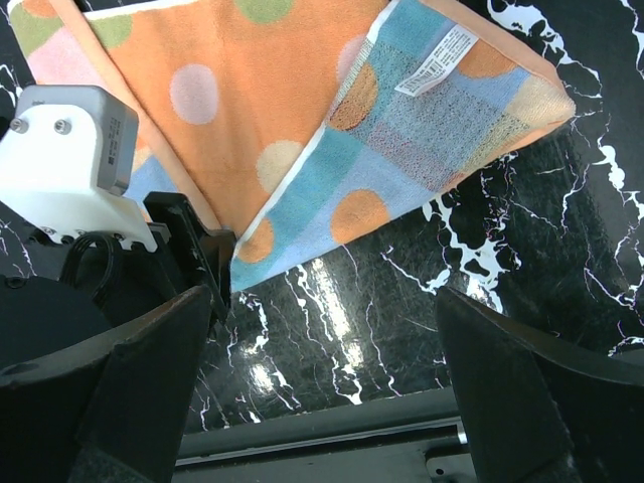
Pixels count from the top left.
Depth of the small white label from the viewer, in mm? Roughly 221 mm from the viewpoint.
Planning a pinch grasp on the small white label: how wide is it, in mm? It's about 15 mm across.
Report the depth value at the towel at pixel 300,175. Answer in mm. Approximately 290 mm.
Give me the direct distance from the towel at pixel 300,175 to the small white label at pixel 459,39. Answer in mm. Somewhere around 134 mm.
